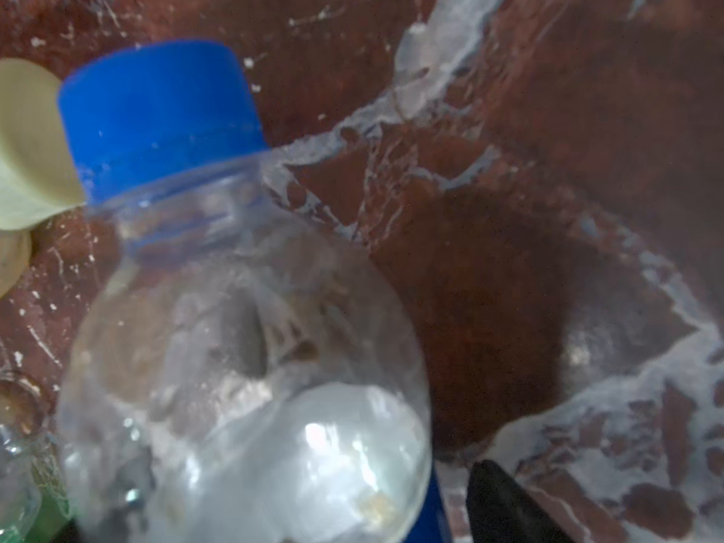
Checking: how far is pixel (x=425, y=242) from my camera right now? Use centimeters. 9.4 cm.
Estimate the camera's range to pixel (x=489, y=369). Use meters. 0.100 m.
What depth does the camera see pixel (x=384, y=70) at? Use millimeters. 85 mm.
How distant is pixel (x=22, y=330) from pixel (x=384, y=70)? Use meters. 0.134 m.
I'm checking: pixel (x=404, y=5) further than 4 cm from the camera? Yes.
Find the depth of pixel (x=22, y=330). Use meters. 0.120 m.
